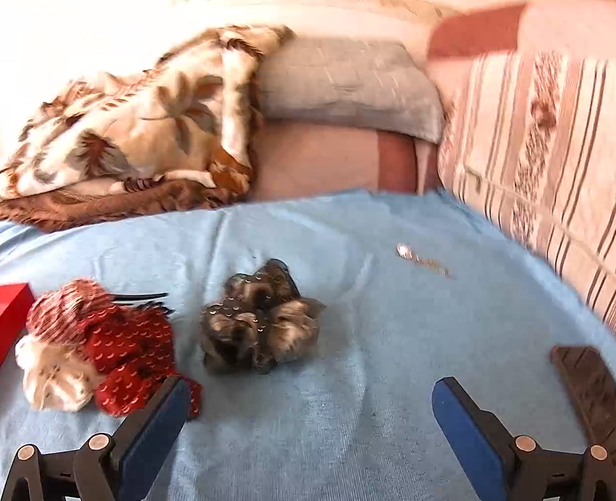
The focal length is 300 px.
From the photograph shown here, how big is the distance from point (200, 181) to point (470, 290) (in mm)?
465

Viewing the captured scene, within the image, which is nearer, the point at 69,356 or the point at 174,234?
the point at 69,356

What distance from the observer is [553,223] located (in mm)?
306

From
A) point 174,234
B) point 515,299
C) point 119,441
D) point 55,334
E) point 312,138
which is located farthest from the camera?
point 312,138

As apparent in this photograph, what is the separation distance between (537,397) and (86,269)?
530 mm

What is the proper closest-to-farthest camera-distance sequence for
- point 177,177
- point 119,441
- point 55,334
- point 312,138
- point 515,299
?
1. point 119,441
2. point 55,334
3. point 515,299
4. point 177,177
5. point 312,138

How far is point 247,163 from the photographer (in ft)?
1.694

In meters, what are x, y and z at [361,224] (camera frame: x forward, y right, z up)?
(0.445, 0.079, 0.039)

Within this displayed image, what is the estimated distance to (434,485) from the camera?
12.4 cm

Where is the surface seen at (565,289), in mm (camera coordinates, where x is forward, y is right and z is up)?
(285, 340, -37)

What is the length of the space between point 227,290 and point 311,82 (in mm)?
429

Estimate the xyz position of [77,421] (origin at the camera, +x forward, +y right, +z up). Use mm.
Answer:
(147, -176, -120)

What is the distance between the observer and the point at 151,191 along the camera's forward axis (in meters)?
0.491

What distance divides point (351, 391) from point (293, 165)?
45.6 cm

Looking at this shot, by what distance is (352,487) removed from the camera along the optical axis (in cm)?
12.9

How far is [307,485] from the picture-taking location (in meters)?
0.131

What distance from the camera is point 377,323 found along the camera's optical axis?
0.842 ft

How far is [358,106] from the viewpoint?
1.674ft

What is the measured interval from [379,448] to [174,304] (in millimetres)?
230

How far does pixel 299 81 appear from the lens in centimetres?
48.5

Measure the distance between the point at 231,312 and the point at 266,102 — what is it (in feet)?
1.356

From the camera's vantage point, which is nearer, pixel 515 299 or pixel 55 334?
pixel 55 334

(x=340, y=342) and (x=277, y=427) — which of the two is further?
(x=340, y=342)
